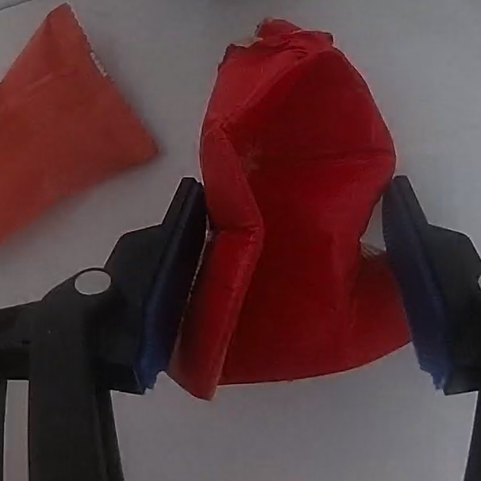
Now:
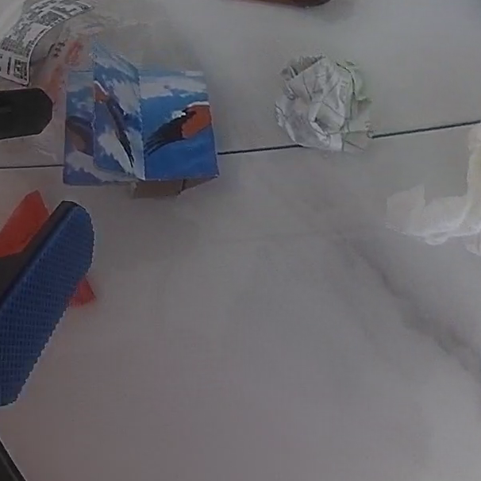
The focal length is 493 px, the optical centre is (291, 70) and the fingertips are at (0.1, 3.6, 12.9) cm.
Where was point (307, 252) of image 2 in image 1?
[474, 31]
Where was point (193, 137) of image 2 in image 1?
out of view
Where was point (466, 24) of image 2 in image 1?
out of view
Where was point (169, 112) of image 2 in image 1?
out of view
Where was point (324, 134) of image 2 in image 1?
out of view
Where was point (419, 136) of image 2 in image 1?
out of view
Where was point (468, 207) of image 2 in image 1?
out of view
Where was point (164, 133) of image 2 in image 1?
out of view
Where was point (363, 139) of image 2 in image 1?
out of view
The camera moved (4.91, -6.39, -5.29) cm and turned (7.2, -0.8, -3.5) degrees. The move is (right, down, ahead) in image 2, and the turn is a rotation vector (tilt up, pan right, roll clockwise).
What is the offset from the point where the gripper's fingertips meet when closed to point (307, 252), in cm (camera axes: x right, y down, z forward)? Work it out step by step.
In image 1: (474, 31)
Lens distortion: small
With the camera's turn undone = (474, 31) rotated by (-7.2, 0.8, 3.5) degrees = (482, 104)
Parallax in x = 482 - 307 = 175 px
Pixels from centre = 482 - 291 = 191 px
Depth = (focal length * move right - pixels from centre * move ahead) / parallax = (493 * 4.91 - 191 * (-5.29)) / 175 = (2420.63 - (-1010.39)) / 175 = 3431.02 / 175 = 19.6 cm
Right of the camera ~ 0.7 cm
Down from the camera ~ 7.6 cm
Offset = (right, down, depth) - fingertips = (0.7, 7.6, 19.6) - (0.1, 3.6, 12.9) = (0.6, 4.0, 6.7) cm
Between the fingers? no
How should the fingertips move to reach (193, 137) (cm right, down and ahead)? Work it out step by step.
In image 1: out of view, so can't triangulate
Depth by eye ~ 19.8 cm
Right of the camera = (x - centre x) * depth / focal length = (193 - 291) * 19.8 / 493 = -3.9 cm
Down from the camera = (y - centre y) * depth / focal length = (137 - 70) * 19.8 / 493 = 2.7 cm
Offset = (right, down, depth) - fingertips = (-3.9, 2.7, 19.8) - (0.1, 3.6, 12.9) = (-4.0, -0.9, 6.9) cm
Between the fingers? no
